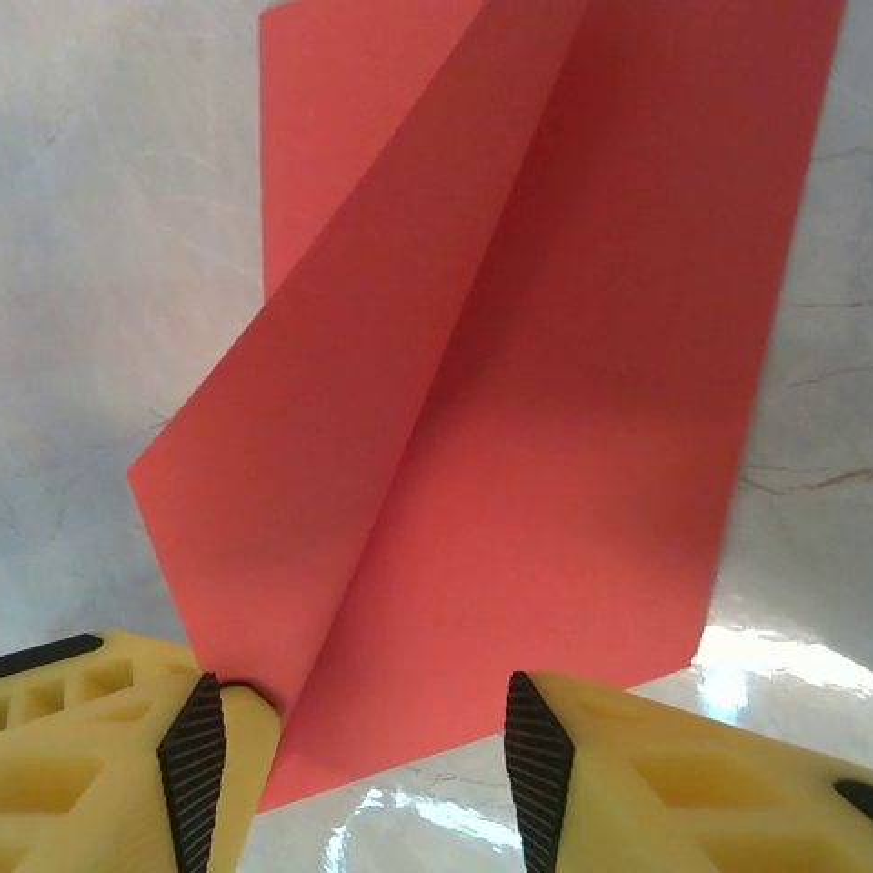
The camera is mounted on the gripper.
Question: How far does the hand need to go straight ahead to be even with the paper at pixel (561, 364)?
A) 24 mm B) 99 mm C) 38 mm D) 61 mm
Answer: C)

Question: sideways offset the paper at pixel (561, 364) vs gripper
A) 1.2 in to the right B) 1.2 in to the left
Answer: A)

